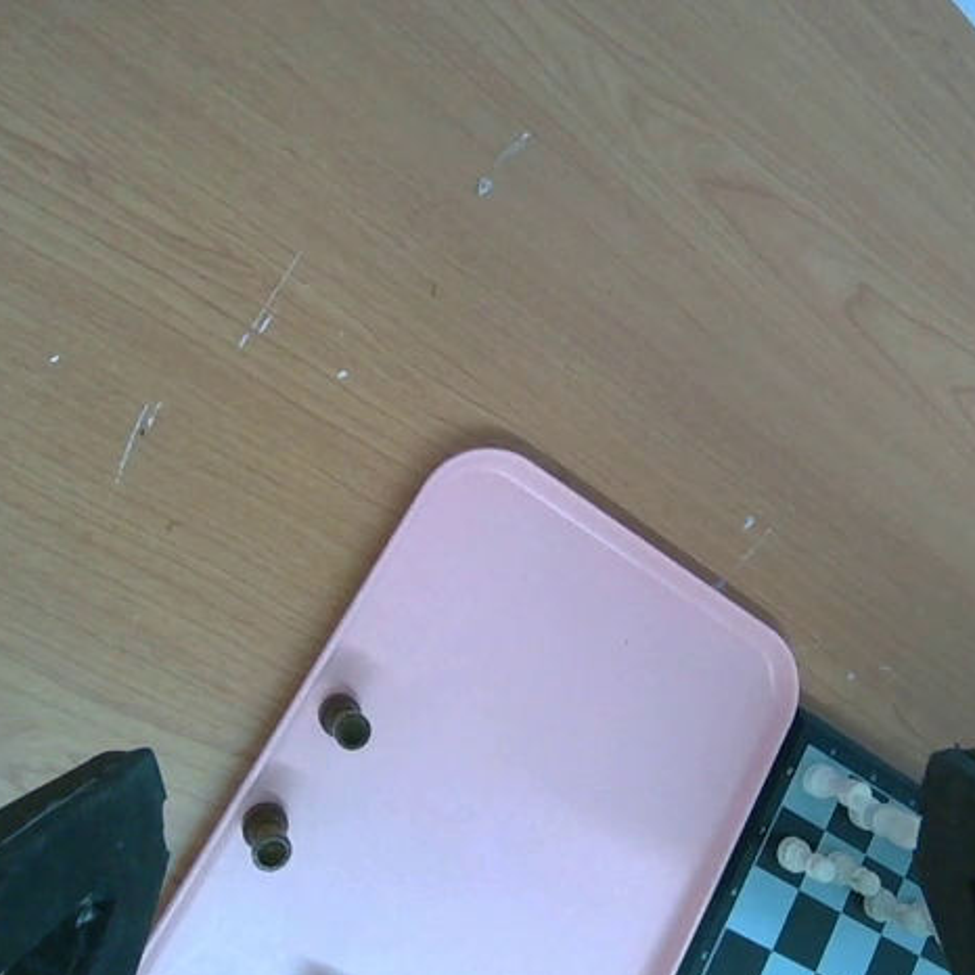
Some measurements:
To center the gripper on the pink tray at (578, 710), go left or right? Right.
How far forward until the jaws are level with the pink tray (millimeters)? 227 mm.
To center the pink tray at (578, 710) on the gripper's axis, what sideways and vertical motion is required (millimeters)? 17 mm right, 169 mm down.
